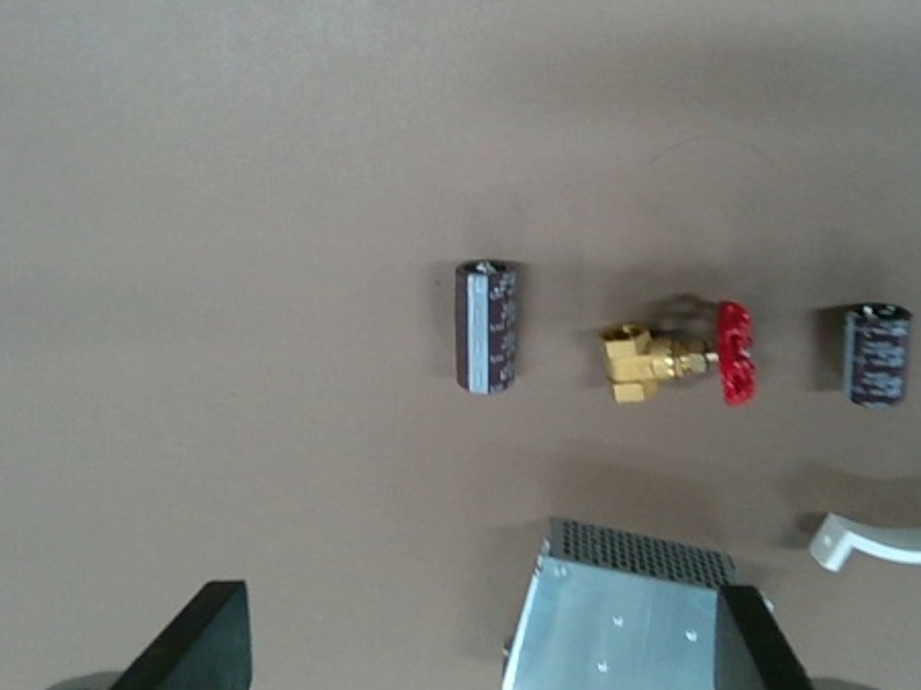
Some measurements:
Which side of the red valve wheel, right or left as the camera sees it, would you poke so that it slides closer to the capacitor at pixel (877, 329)?
left
A puck slides from the grey metal box at pixel (617, 617) horizontally toward the left border of the image. Will it go over the image's central vertical line?
yes
If crop_x is updated from the capacitor's center x to the red valve wheel's center x, does the crop move toward the left or right?
left
Would the centre of the photo get closer to the grey metal box at pixel (617, 617) if the grey metal box at pixel (617, 617) were nudged slightly rightward?
no
